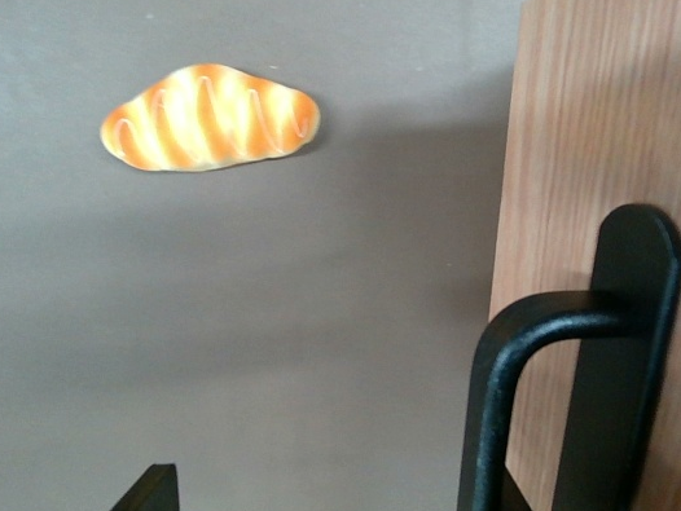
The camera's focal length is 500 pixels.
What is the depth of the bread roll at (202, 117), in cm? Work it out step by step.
Physical span ~ 13.4 cm
Endpoints: (100, 136), (311, 97)
Span in pixels = sqrt((311 - 100)**2 + (136 - 97)**2) = 215 px
Depth = focal length * physical span / span in pixels = 500 * 13.4 / 215 = 31.2 cm
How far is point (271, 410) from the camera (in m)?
0.410
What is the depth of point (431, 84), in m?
0.343
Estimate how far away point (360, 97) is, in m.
0.342
